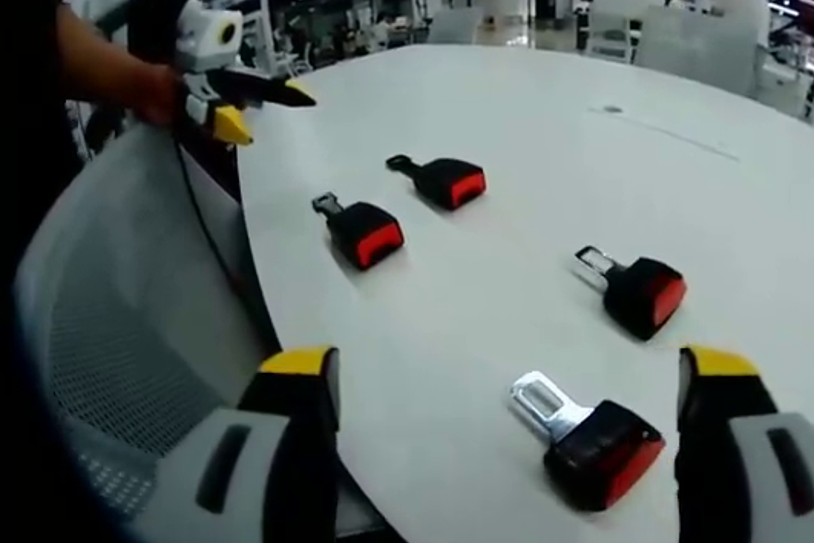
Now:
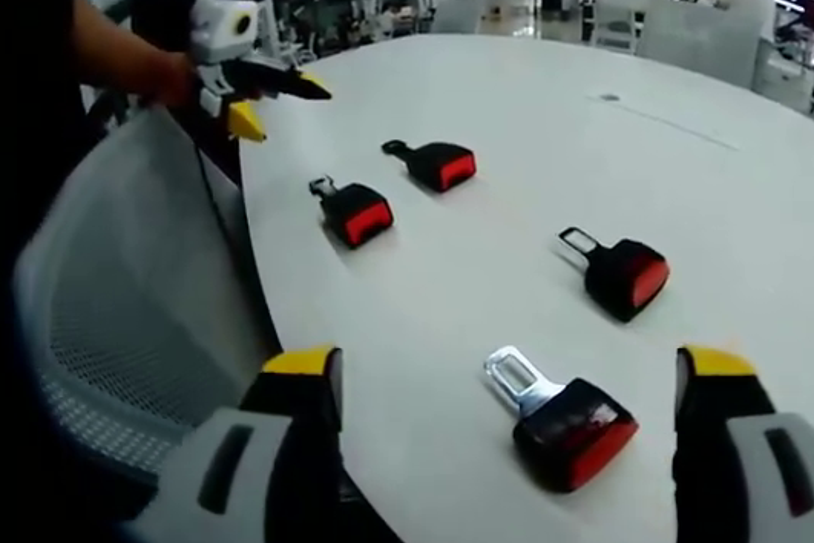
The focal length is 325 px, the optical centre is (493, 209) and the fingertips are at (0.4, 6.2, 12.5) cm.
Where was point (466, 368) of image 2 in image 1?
[489, 394]
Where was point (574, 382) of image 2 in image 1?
[602, 404]
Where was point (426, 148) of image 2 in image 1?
[434, 164]
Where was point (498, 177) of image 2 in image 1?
[505, 192]
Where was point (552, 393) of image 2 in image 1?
[581, 416]
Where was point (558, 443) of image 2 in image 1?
[592, 465]
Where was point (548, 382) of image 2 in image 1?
[575, 406]
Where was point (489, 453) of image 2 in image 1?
[517, 477]
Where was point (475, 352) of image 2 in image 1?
[496, 376]
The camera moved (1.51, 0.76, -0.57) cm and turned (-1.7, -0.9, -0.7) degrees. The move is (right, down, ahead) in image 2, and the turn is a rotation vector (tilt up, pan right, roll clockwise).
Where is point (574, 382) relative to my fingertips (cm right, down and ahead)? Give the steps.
Same point in image 1: (602, 404)
Lens distortion: too large to triangulate
Estimated depth ≈ 14.3 cm
Right of the camera ≈ 4.0 cm
Down from the camera ≈ 8.7 cm
From the fingertips = (right, down, depth) - fingertips = (4.0, 8.7, 14.3) - (0.4, 6.2, 12.5) = (3.6, 2.5, 1.8) cm
Between the fingers? no
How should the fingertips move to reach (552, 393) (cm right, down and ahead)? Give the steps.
Same point in image 1: (581, 416)
Lens distortion: too large to triangulate
Estimated depth ≈ 15.3 cm
Right of the camera ≈ 3.2 cm
Down from the camera ≈ 9.9 cm
From the fingertips = (right, down, depth) - fingertips = (3.2, 9.9, 15.3) - (0.4, 6.2, 12.5) = (2.8, 3.7, 2.8) cm
Between the fingers? no
